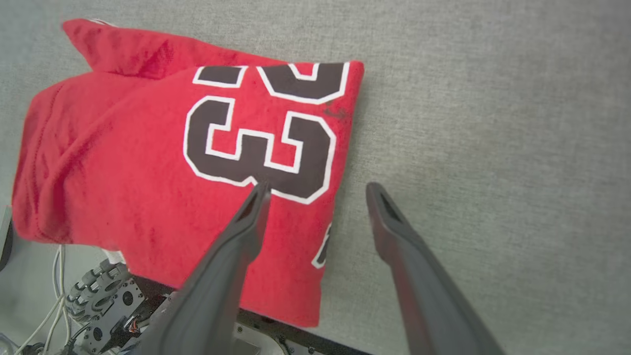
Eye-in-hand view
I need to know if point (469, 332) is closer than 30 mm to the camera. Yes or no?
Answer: no
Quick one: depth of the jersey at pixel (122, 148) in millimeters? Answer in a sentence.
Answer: From the lens, the jersey at pixel (122, 148) is about 146 mm away.
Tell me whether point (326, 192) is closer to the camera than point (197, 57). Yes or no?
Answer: yes
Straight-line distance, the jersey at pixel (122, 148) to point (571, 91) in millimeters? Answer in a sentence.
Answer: Taking depth into account, the jersey at pixel (122, 148) and point (571, 91) are 256 mm apart.
